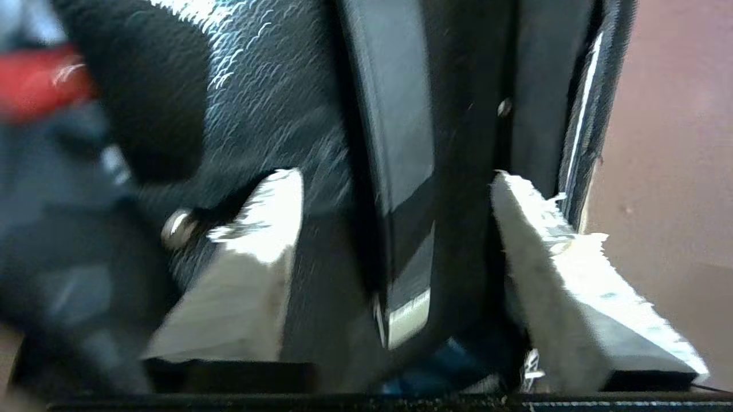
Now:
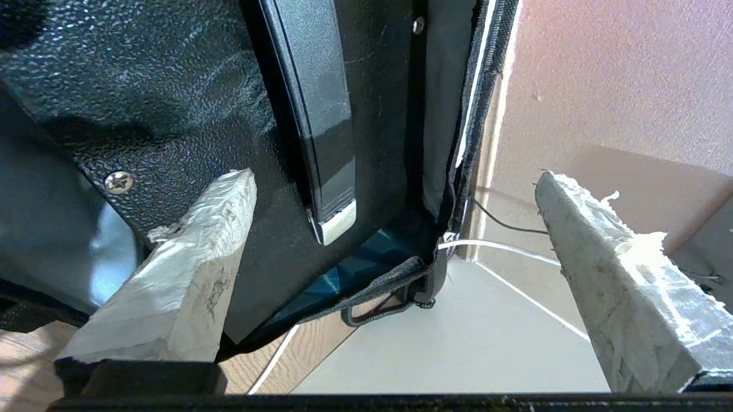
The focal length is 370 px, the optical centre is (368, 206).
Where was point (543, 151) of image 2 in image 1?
[640, 270]
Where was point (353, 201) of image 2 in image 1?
[427, 290]
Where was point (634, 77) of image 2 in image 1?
out of view
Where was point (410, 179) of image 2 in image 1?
[490, 280]
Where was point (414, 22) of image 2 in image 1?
[501, 103]
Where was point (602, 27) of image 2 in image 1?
[700, 133]
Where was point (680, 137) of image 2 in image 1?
out of view
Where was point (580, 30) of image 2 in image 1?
[672, 137]
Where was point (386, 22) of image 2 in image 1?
[473, 99]
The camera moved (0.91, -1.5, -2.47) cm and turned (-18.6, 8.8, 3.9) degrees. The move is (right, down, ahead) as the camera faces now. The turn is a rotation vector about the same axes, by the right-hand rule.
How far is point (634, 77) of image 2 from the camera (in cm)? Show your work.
In image 1: out of view, so can't triangulate
Depth ≈ 31.3 cm
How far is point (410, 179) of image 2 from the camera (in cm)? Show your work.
In image 1: (490, 280)
Lens distortion: small
With the camera's turn undone = (490, 280) rotated by (18.6, -8.8, -3.9) degrees = (429, 152)
Shift in y = 152 - 179 = -27 px
Pixels from centre = 152 - 206 = -54 px
Depth = (focal length × move down - pixels from centre × move ahead) / shift = (370 × (-1.5) - (-54) × (-2.47)) / (-27) = (-555 - 133.38) / (-27) = -688.38 / (-27) = 25.5 cm
